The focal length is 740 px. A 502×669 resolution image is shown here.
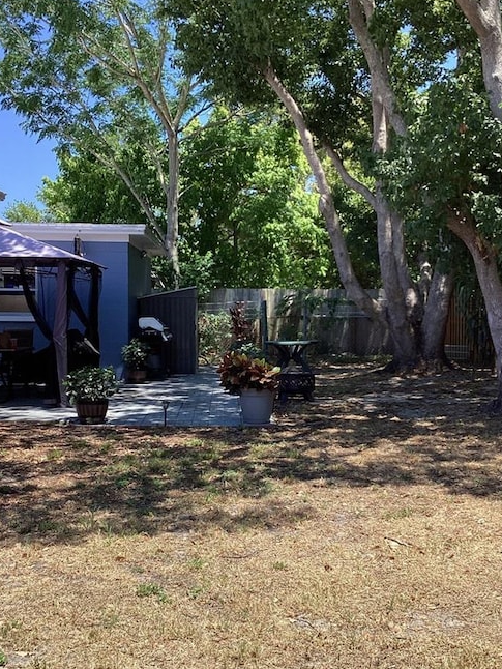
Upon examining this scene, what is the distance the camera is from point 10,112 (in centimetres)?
1967

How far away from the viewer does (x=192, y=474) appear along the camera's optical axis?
237 inches

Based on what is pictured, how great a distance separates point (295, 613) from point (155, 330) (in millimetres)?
10599

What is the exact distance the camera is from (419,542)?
4.29 m

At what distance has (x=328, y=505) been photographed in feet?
16.7

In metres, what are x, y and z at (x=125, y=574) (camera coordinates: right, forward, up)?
(-0.65, 3.78, -1.25)

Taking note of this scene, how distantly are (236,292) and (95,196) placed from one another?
22.8ft

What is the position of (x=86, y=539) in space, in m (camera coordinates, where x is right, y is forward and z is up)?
(-0.98, 4.35, -1.22)

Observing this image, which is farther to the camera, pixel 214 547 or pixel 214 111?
pixel 214 111

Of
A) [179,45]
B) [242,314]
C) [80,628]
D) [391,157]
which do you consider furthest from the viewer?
[242,314]

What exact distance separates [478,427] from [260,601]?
5.35m

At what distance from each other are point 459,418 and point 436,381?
4.09 m

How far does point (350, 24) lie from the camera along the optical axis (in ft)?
43.9

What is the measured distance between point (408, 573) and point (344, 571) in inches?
13.1

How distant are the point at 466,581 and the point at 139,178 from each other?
19511 millimetres

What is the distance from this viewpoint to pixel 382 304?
1699 cm

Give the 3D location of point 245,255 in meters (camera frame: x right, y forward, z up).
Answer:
(-0.16, 23.14, 2.47)

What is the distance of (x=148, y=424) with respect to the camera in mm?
8652

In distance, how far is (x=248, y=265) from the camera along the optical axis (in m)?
23.1

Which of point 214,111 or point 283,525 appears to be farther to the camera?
point 214,111

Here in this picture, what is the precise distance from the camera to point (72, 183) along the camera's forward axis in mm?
23599

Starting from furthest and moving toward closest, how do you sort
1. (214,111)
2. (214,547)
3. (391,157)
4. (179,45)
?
(214,111) > (179,45) > (391,157) > (214,547)

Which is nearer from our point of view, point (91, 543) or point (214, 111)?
point (91, 543)
